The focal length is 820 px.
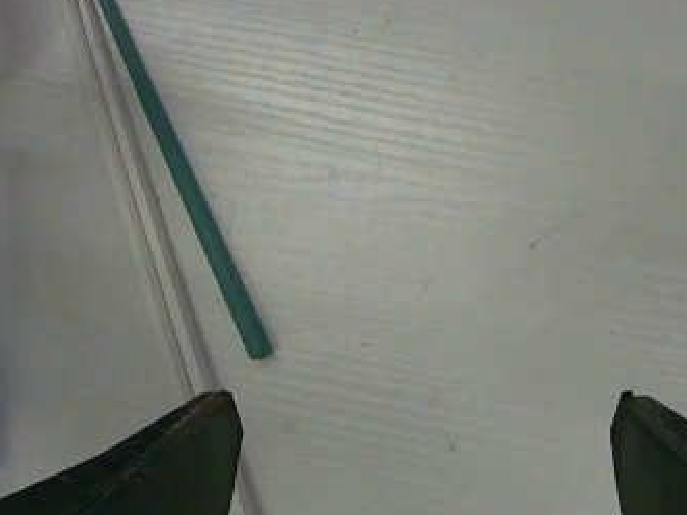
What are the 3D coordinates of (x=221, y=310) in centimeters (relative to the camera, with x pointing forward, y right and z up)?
(27.9, -4.0, -1.8)

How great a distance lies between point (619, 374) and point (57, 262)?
0.637ft

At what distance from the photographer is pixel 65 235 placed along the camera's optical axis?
29.6cm

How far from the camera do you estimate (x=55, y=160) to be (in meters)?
0.300

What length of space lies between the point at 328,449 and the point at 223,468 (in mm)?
126

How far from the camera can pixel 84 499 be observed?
0.312 ft

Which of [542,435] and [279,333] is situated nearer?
[542,435]

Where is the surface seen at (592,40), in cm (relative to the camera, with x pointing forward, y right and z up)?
(26.1, 8.1, 7.0)

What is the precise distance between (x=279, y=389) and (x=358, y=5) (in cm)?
13.2

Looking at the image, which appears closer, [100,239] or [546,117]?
[546,117]

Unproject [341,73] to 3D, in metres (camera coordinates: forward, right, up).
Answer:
(0.280, 0.000, 0.062)

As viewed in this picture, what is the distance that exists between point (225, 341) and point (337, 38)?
0.109m

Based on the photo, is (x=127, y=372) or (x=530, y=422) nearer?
(x=530, y=422)

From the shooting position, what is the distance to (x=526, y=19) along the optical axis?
267 millimetres

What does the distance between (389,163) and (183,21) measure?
9.1 cm

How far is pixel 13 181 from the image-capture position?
30.3 cm

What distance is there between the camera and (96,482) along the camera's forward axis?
10.1cm

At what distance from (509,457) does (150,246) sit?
5.50 inches

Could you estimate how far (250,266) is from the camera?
0.913 ft

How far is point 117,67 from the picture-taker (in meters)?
0.300

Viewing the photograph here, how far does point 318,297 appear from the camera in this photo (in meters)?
0.271
